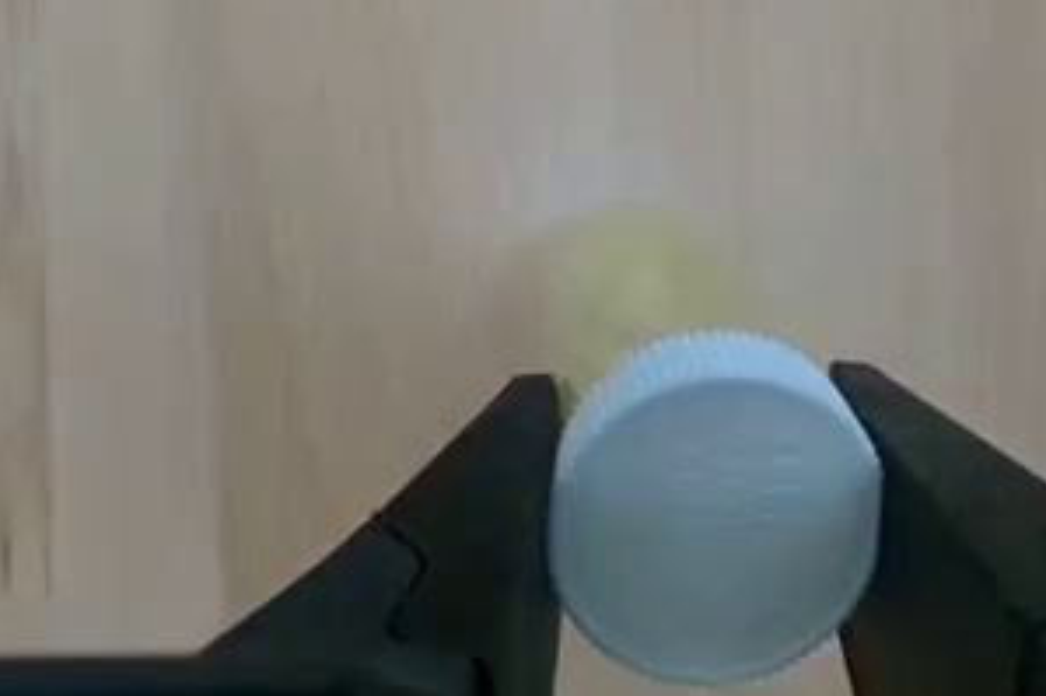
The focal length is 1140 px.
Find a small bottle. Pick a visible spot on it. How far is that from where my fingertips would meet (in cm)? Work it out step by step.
Where the fingertips would meet: at (670, 426), depth ~ 10.9 cm
Small bottle: at (715, 491), depth ~ 8.5 cm
Ahead = object depth - fingertip depth = 8.5 - 10.9 = -2.4 cm
Right of the fingertips ~ 0.1 cm
Down from the fingertips ~ 0.1 cm
Distance = sqrt(ahead**2 + right**2 + down**2) = sqrt((-2.4)**2 + 0.1**2 + 0.1**2) = 2.4 cm
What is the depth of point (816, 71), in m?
0.179
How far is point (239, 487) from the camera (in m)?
0.301
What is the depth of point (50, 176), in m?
0.301
